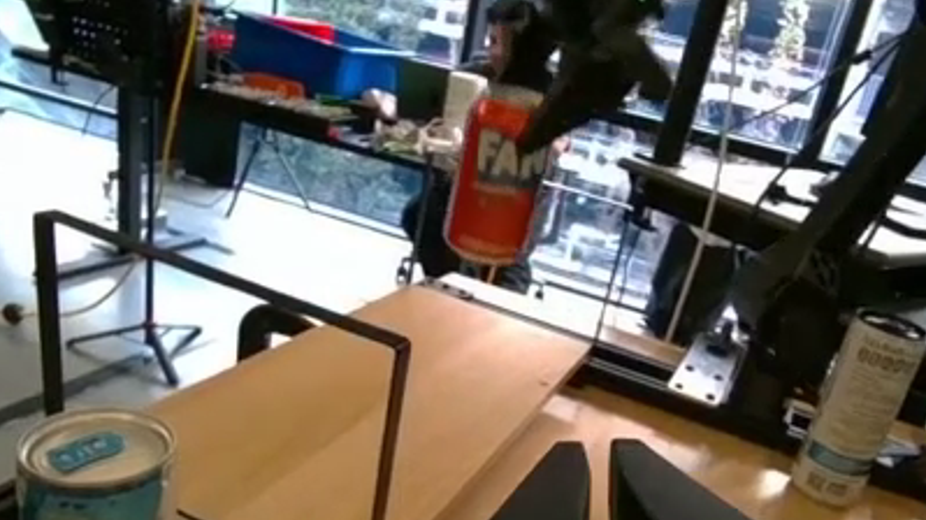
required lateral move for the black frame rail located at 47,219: Left
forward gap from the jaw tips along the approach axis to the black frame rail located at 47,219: 25.2 cm
